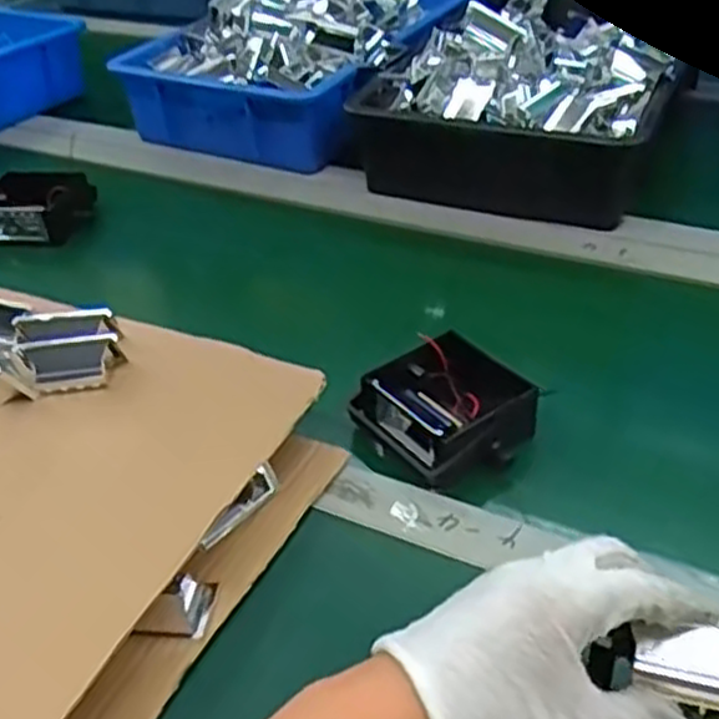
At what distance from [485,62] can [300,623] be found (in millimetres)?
622

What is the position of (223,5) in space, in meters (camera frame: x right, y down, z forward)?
(-0.158, -0.410, 1.004)

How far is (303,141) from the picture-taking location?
0.88 meters

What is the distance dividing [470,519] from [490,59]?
0.54 metres

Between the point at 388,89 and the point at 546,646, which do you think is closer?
the point at 546,646

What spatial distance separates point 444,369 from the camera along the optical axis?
0.60m

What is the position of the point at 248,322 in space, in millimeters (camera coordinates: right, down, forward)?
(-141, -48, 1111)

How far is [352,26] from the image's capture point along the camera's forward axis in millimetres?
997

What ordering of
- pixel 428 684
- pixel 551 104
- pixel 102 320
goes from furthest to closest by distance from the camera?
pixel 551 104 > pixel 102 320 > pixel 428 684

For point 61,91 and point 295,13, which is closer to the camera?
point 295,13

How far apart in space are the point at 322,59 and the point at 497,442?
57.4 centimetres

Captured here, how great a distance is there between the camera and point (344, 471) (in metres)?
0.55

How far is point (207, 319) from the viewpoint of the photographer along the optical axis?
1083mm

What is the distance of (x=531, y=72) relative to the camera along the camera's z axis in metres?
0.87

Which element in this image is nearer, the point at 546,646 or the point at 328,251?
the point at 546,646

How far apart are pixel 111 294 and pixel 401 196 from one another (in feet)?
1.15

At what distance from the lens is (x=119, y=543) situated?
1.857 ft

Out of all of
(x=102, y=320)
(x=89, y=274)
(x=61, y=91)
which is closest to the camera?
(x=102, y=320)

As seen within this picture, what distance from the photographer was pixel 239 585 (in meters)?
0.48

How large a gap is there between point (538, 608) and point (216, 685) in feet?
0.62

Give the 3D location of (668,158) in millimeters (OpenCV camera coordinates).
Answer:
(349, -227, 989)

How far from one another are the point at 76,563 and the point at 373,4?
75.3 cm

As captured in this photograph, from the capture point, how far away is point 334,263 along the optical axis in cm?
110.0
